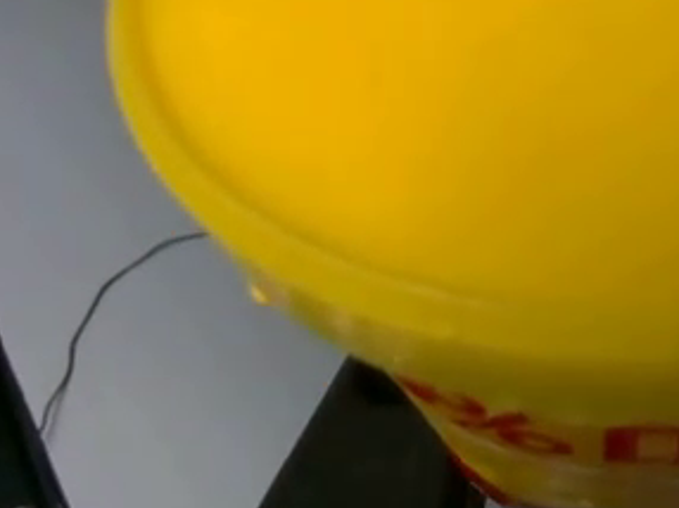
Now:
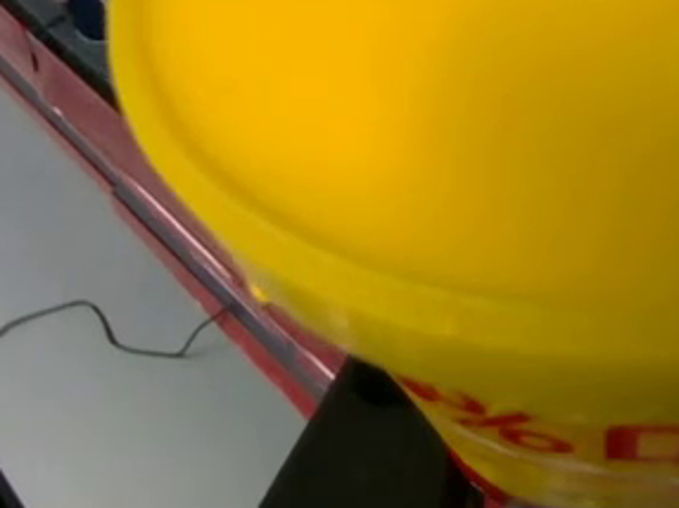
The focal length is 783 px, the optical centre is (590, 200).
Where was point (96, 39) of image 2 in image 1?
out of view
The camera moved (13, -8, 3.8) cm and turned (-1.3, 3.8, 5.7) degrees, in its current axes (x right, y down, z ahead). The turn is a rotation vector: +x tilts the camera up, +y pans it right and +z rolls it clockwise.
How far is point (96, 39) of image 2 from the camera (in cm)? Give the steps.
In image 1: out of view, so can't triangulate
Depth by eye ≈ 48.7 cm
